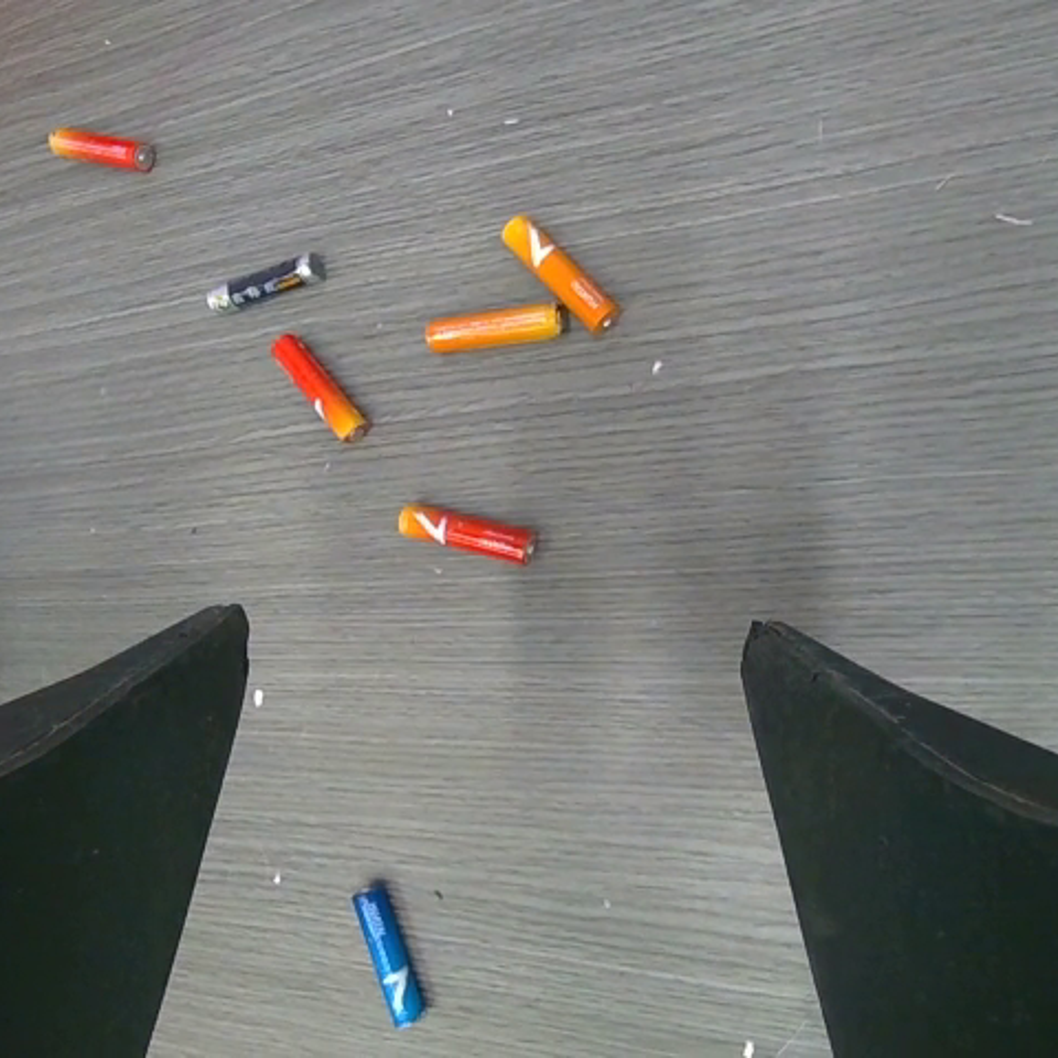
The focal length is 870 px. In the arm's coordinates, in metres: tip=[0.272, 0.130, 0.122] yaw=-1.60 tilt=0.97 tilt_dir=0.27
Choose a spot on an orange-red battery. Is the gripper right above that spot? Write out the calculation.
Orange-red battery: at (292, 353)
Spot straight below the gripper: (645, 604)
Error right in the image ≈ -0.114 m
Error up in the image ≈ 0.080 m
Image right, in the arm's axes = (cos(yaw), sin(yaw)) = (cos(-1.60), sin(-1.60)) = (-0.029, -1.000)
Image up, in the arm's axes = (-sin(yaw), cos(yaw)) = (1.000, -0.029)
Move = error right · image right + error up · image up = -0.114 · (-0.029, -1.000) + 0.080 · (1.000, -0.029) = (0.083, 0.112) m
Goal = tip + move = (0.272, 0.130) + (0.083, 0.112) = (0.355, 0.242) m
Distance to move = √(0.083² + 0.112²) = 0.139 m
Lined up (within 0.02 m)? 0.139 ≥ 0.02, so no
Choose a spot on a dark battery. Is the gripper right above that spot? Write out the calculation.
Dark battery: at (300, 270)
Spot straight below the gripper: (645, 604)
Error right in the image ≈ -0.110 m
Error up in the image ≈ 0.107 m
Image right, in the arm's axes = (cos(yaw), sin(yaw)) = (cos(-1.60), sin(-1.60)) = (-0.029, -1.000)
Image up, in the arm's axes = (-sin(yaw), cos(yaw)) = (1.000, -0.029)
Move = error right · image right + error up · image up = -0.110 · (-0.029, -1.000) + 0.107 · (1.000, -0.029) = (0.110, 0.107) m
Goal = tip + move = (0.272, 0.130) + (0.110, 0.107) = (0.382, 0.237) m
Distance to move = √(0.110² + 0.107²) = 0.153 m
Lined up (within 0.02 m)? 0.153 ≥ 0.02, so no
